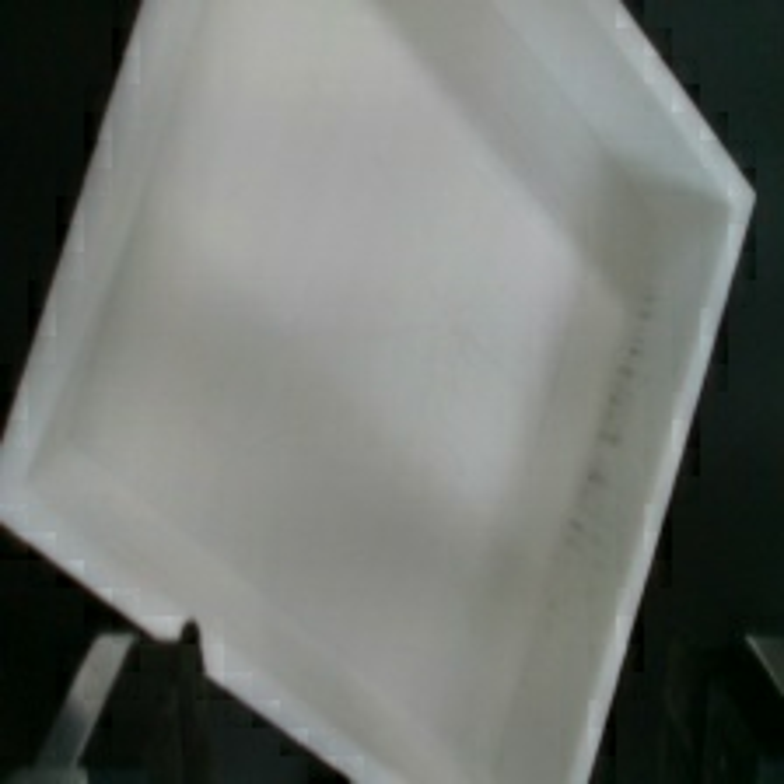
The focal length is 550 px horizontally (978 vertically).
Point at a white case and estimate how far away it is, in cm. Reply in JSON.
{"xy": [386, 351], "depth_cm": 12.7}
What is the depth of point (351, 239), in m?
0.123
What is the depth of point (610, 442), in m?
0.135
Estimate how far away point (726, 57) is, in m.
0.151
